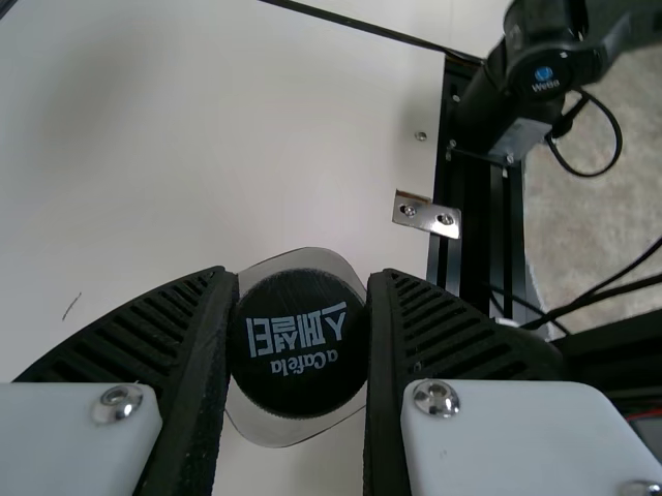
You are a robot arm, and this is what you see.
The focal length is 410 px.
Which has more distance from the camera: the spot at pixel 175,62 or the spot at pixel 550,417?
The spot at pixel 175,62 sits farther back.

I want the one farther from the camera, the spot at pixel 253,297 or the spot at pixel 152,195.
My answer is the spot at pixel 152,195.

Which one is deeper in the image, the spot at pixel 270,393 or the spot at pixel 269,203?
Farther: the spot at pixel 269,203

